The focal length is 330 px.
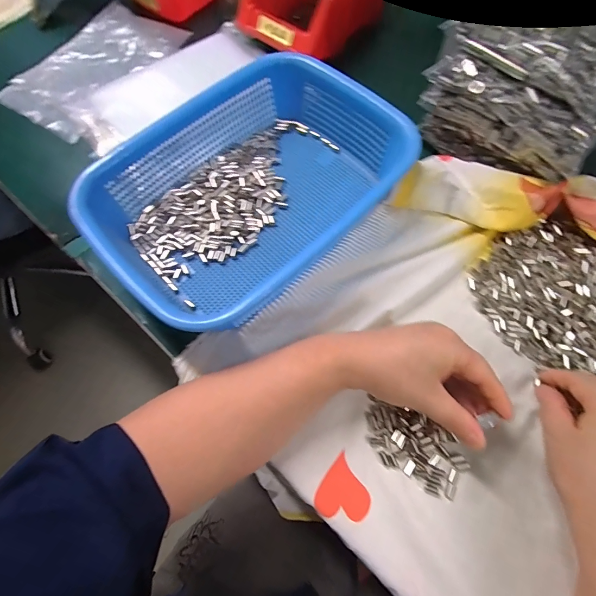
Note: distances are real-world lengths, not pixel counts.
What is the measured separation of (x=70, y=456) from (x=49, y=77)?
490mm

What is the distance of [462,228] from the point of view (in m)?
0.345

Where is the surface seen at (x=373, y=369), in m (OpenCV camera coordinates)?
(0.054, 0.051, 0.241)

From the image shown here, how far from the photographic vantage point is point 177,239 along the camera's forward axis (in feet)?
1.127

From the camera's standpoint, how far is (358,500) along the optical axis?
0.265m

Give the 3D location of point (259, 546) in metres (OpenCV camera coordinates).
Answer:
(-0.043, 0.273, 0.366)

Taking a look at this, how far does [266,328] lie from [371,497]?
0.537 ft

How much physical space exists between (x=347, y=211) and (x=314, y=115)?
121mm

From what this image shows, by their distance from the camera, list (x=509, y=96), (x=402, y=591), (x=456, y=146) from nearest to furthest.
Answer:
(x=402, y=591) → (x=509, y=96) → (x=456, y=146)

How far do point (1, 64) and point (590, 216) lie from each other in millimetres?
809

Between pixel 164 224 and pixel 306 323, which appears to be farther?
pixel 164 224

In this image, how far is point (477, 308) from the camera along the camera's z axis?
0.322 meters

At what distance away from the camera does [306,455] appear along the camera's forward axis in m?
0.276

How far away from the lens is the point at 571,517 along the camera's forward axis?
22.5 centimetres

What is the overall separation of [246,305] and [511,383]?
0.802 feet

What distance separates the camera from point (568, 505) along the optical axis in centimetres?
22.8

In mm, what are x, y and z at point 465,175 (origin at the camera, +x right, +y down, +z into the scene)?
(175, -127, 348)

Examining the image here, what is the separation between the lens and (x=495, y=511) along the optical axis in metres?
0.262

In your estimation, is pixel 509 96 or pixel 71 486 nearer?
pixel 71 486

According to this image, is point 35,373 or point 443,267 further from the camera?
point 35,373

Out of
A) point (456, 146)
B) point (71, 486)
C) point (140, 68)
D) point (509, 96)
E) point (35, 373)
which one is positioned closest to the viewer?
point (71, 486)

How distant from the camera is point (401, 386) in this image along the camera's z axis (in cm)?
23.6

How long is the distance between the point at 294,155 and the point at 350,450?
0.313m
